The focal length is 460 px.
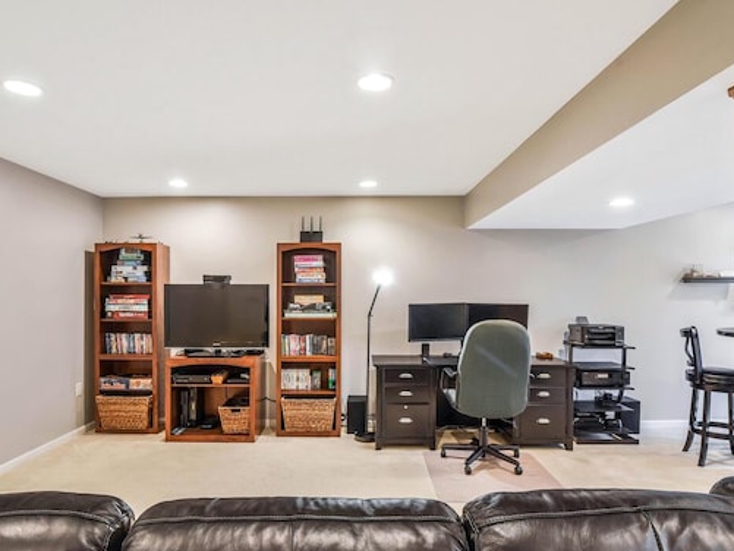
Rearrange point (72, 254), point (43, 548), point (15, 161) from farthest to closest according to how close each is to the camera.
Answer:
1. point (72, 254)
2. point (15, 161)
3. point (43, 548)

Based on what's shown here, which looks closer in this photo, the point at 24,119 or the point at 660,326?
the point at 24,119

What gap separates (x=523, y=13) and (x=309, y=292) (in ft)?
11.2

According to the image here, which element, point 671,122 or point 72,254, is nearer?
point 671,122

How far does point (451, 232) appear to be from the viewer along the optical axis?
15.3ft

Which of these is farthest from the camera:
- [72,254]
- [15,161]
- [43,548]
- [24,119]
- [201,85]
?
[72,254]

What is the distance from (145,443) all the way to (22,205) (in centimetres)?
220

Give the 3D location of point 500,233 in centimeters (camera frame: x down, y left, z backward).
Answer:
(-42, -133, -468)

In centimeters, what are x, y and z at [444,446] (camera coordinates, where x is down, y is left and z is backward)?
(138, -62, -371)

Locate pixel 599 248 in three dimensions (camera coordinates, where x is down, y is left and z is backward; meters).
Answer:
(-0.26, -2.29, -4.63)

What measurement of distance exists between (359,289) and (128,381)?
2.39 meters

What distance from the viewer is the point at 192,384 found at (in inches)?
162

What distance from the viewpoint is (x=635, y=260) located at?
4.60m

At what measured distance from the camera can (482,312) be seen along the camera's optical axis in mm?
4427

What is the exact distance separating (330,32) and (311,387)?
330 centimetres

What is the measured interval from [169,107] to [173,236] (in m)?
2.47

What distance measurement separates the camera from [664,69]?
1635mm

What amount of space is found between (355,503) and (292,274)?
12.4ft

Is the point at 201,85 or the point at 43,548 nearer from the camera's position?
the point at 43,548

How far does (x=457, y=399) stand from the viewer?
135 inches

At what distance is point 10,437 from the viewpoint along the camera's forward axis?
334 centimetres

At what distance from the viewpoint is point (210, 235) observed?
181 inches

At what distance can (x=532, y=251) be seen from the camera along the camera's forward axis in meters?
4.67
